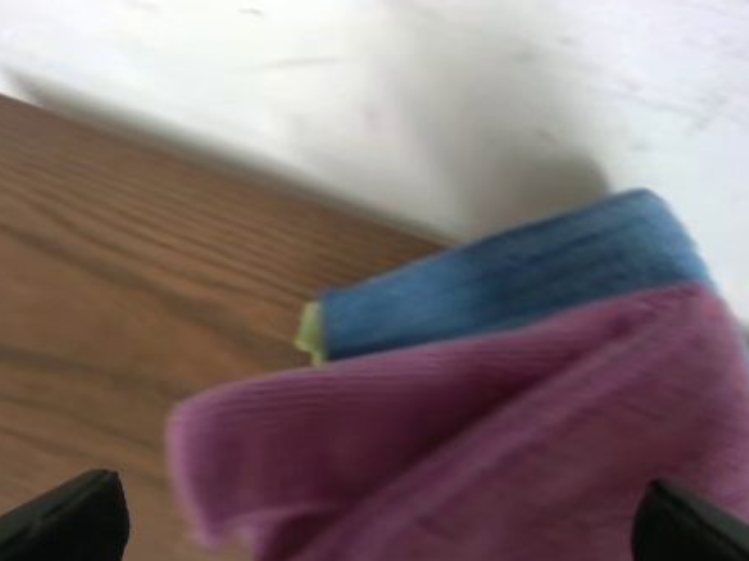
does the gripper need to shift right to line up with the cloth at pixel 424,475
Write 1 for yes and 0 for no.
1

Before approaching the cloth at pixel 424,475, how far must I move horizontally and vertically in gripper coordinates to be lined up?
Move the gripper 0.5 inches to the right and 1.0 inches down.

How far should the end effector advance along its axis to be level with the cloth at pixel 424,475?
1.3 inches from the fingertips.

